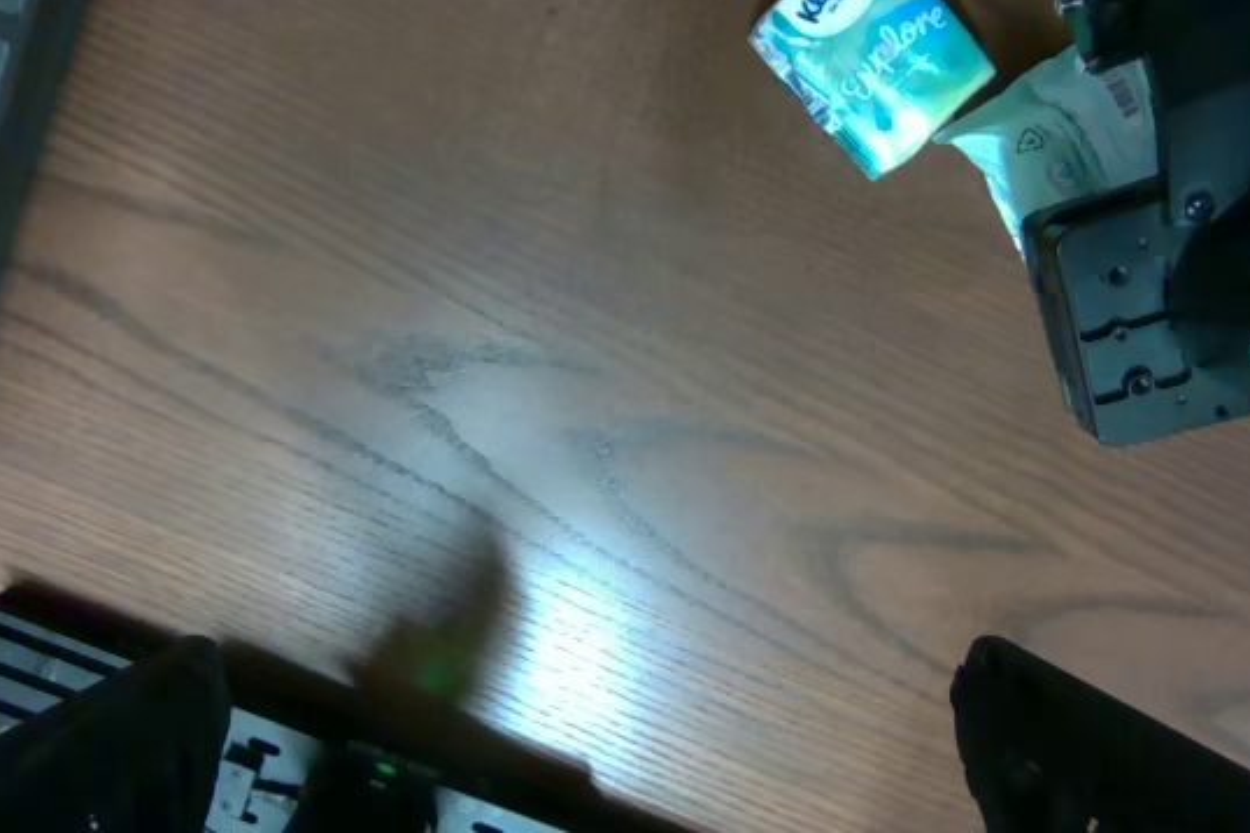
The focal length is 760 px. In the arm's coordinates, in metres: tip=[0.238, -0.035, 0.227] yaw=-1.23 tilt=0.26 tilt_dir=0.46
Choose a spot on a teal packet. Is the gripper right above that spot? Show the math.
Teal packet: pixel (881, 61)
Where the gripper would land: (596, 386)
Offset right in the image: about 0.101 m
Offset up in the image: about 0.126 m
Image right, in the arm's axes = (cos(yaw), sin(yaw)) = (cos(-1.23), sin(-1.23)) = (0.334, -0.942)
Image up, in the arm's axes = (-sin(yaw), cos(yaw)) = (0.942, 0.334)
Move = offset right * image right + offset up * image up = 0.101 * (0.334, -0.942) + 0.126 * (0.942, 0.334) = (0.152, -0.053) m
Goal = tip + move = (0.238, -0.035) + (0.152, -0.053) = (0.390, -0.088) m
Distance to move = sqrt(0.152^2 + (-0.053)^2) = 0.161 m
Lined up (within 0.02 m)? 0.161 >= 0.02, so no
